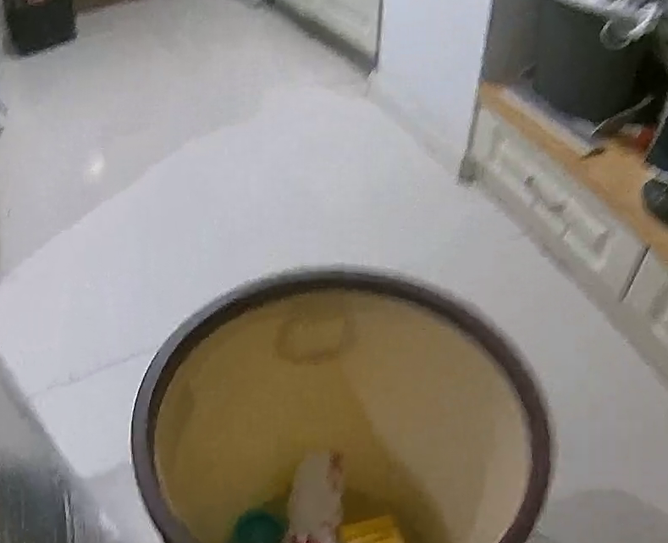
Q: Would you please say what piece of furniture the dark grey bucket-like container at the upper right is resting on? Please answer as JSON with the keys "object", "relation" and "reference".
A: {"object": "dark grey bucket-like container", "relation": "on", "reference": "low wood-topped unit with drawers"}
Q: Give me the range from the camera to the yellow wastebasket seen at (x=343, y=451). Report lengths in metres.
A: 0.56 metres
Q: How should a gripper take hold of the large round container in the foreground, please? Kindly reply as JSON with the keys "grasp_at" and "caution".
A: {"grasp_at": "the rim, with one finger inside and one outside the wall", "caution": "keep it upright so that its contents do not spill"}
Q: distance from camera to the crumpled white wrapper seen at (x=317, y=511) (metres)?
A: 0.54 metres
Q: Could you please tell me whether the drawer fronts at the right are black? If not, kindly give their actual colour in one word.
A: White
